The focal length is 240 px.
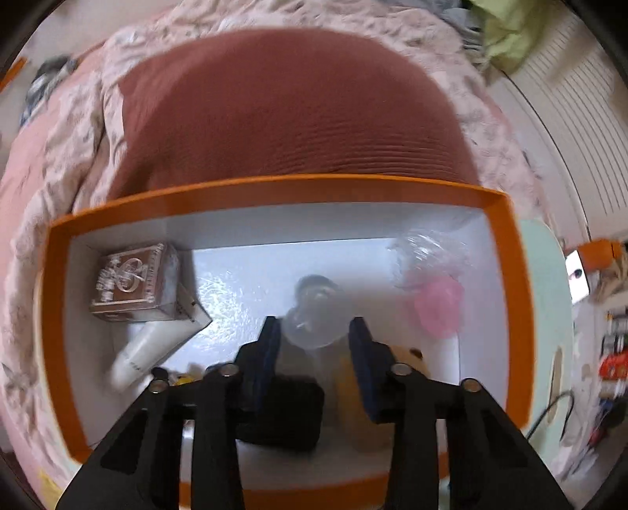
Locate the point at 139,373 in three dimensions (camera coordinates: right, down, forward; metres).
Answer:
(-0.110, 0.070, 0.112)

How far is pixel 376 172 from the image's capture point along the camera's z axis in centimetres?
13.5

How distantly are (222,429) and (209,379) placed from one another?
0.022 metres

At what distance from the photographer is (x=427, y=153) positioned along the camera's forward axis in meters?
0.138

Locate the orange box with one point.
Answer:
[274,188]

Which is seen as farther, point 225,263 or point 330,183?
point 225,263

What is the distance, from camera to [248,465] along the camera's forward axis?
118 millimetres

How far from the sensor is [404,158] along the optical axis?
13.6 cm

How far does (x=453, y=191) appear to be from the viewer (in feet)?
0.381

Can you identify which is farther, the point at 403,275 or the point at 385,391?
the point at 403,275

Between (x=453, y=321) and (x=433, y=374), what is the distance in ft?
0.138

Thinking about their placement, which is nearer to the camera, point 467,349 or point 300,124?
point 300,124

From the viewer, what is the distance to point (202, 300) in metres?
0.144

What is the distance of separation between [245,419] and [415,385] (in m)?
0.056

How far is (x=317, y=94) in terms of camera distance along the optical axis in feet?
0.408

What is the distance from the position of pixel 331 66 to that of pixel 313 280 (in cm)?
15.7

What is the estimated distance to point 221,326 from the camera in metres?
0.142

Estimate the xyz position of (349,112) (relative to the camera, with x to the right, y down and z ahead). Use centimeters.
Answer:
(2.3, -9.3, 12.7)

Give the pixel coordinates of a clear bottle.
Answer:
(309,325)
